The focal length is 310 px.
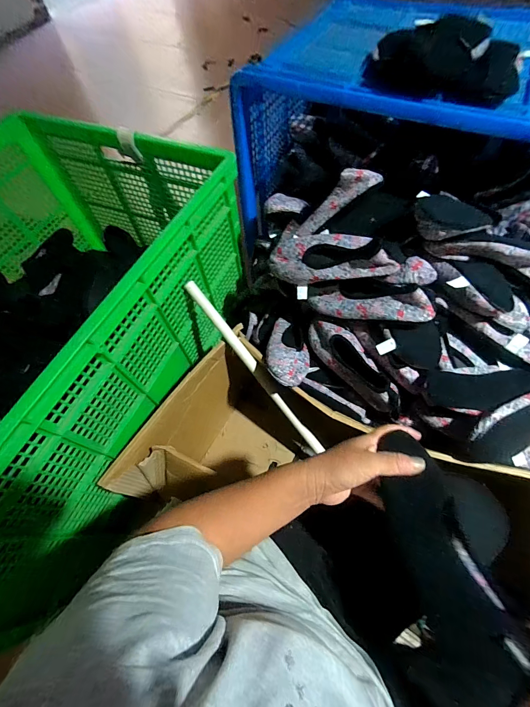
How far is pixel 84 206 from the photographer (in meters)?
1.068

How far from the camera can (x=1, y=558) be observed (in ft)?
1.562

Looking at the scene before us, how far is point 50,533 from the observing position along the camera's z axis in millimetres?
552

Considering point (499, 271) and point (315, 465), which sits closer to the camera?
point (315, 465)

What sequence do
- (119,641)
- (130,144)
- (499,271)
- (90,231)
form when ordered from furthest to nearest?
(90,231) → (130,144) → (499,271) → (119,641)

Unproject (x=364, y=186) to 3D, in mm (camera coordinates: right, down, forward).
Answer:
(191, -317, 599)

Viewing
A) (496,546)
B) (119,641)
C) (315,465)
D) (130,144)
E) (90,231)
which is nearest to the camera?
(119,641)

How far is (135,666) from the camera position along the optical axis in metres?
0.169

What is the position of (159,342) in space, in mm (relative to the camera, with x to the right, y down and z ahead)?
(-226, -22, 678)

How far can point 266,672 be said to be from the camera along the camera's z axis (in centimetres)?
22.6

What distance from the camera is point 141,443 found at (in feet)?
2.125

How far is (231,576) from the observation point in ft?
1.289

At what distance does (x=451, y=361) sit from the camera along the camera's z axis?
61.6 cm

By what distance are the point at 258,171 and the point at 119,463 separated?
75.7 centimetres

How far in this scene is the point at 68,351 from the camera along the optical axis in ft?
1.512

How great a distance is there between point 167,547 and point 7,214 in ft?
3.384

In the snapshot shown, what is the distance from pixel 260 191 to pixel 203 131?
1938 mm

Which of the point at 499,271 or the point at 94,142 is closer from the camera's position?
the point at 499,271

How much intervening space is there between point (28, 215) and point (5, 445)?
0.839 meters

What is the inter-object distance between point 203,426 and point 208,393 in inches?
4.38

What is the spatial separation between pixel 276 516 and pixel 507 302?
0.560 meters

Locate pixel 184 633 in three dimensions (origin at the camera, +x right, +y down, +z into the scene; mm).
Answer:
(-55, 192, 211)

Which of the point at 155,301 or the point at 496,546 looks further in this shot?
the point at 155,301
